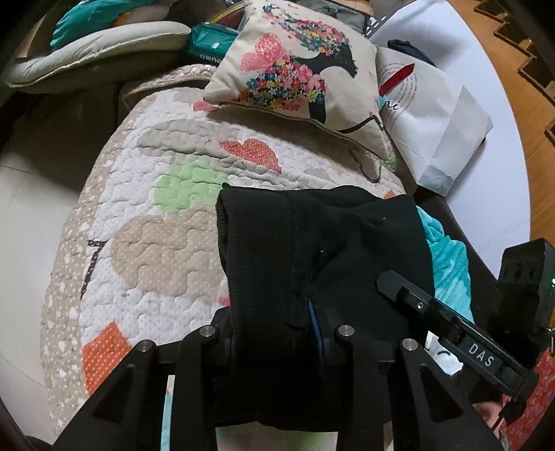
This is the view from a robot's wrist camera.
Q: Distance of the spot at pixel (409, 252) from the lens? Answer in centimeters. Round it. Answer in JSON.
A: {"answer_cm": 15}
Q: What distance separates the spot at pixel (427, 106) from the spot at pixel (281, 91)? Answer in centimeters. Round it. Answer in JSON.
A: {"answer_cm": 42}
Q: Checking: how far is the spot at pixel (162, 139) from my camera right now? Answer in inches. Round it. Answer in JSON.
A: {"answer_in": 9}
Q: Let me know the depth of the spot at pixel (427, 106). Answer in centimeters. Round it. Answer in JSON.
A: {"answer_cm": 38}
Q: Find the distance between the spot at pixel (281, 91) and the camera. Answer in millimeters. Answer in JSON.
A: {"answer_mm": 278}
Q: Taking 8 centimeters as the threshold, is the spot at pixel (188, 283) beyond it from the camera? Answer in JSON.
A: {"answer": true}
